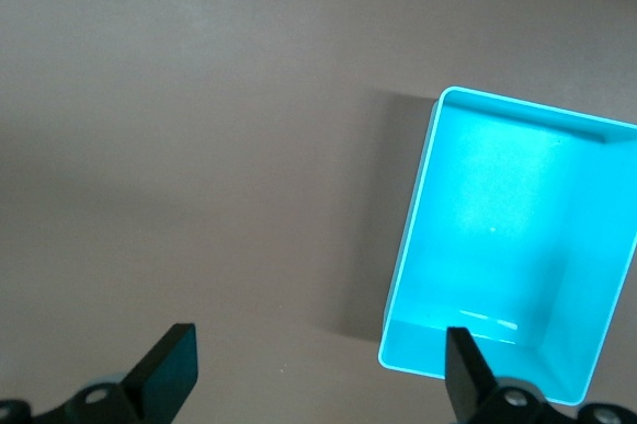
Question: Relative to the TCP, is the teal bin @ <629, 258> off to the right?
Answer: yes

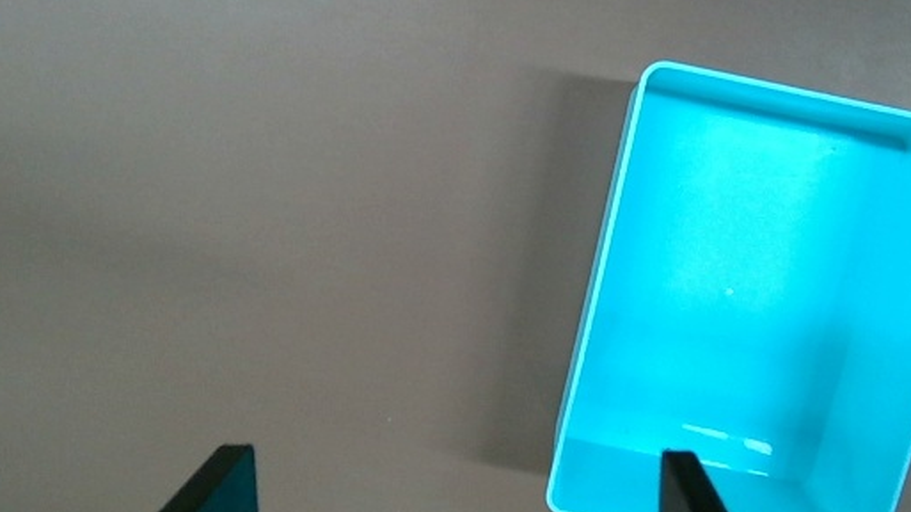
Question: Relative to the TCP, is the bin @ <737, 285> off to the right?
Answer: yes

